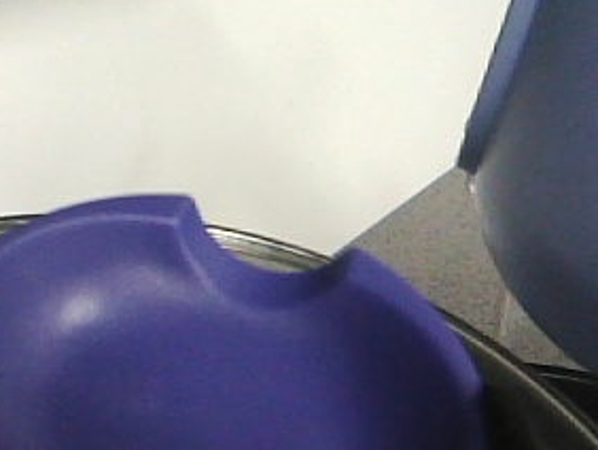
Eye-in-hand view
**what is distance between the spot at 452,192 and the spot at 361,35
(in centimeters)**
Approx. 20.0 cm

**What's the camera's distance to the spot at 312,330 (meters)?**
Approx. 0.129 m

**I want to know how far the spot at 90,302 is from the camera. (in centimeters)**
Approx. 12.5 cm

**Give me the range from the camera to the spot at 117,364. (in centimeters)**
Approx. 12.1 cm

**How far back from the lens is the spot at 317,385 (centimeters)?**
Approx. 12.3 cm

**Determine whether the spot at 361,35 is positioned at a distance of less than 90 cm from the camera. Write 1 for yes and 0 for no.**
1

